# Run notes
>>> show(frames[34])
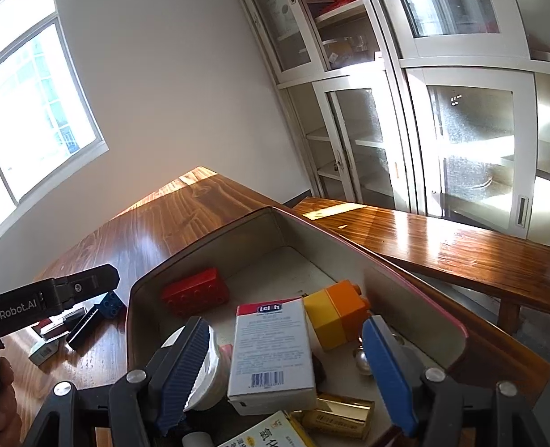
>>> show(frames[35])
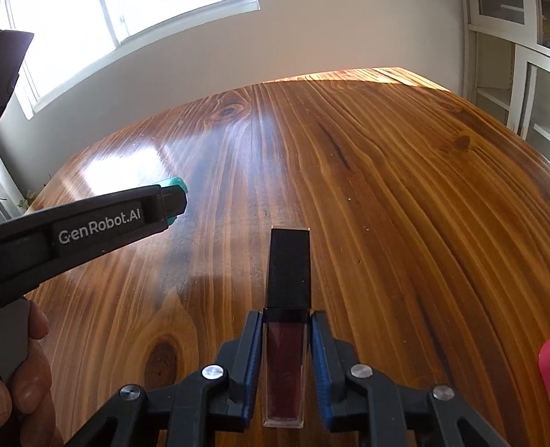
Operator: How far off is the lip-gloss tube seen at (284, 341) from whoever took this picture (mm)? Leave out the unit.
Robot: 106
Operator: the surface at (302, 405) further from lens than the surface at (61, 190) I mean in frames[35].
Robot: No.
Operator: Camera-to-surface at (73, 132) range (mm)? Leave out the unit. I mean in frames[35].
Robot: 1093
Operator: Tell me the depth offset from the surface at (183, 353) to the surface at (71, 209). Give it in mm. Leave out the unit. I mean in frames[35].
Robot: -89
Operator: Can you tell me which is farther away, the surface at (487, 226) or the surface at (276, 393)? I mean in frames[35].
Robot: surface at (487, 226)
